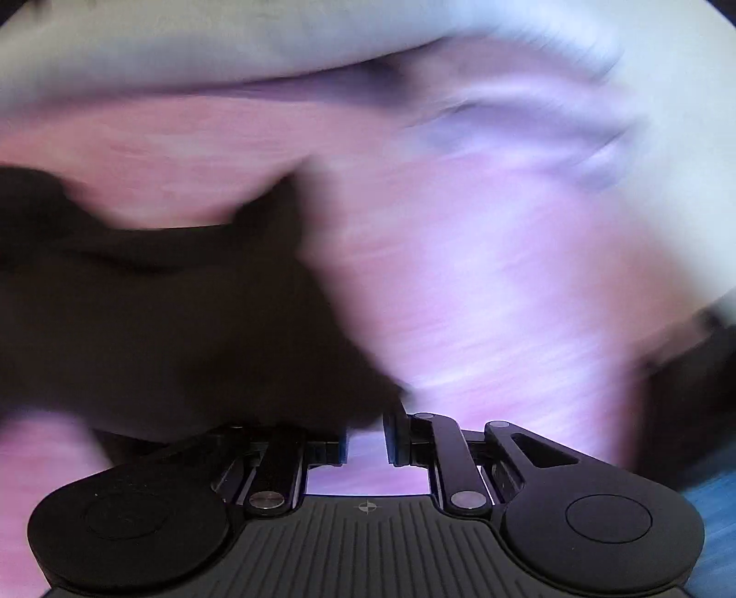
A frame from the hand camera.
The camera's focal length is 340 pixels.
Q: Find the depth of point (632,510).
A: 4.7 centimetres
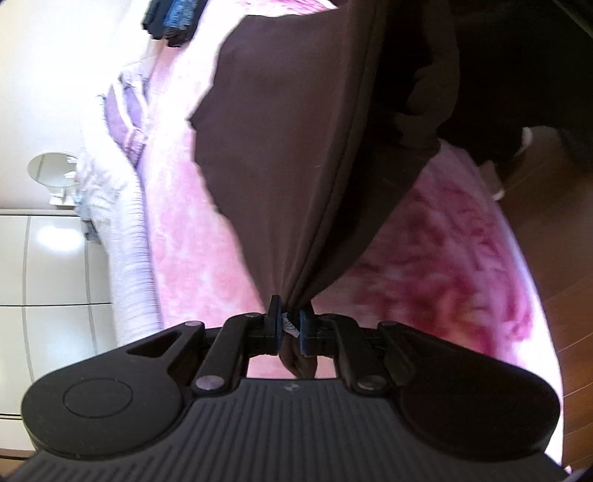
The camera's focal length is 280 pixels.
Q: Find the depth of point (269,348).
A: 9.8 centimetres
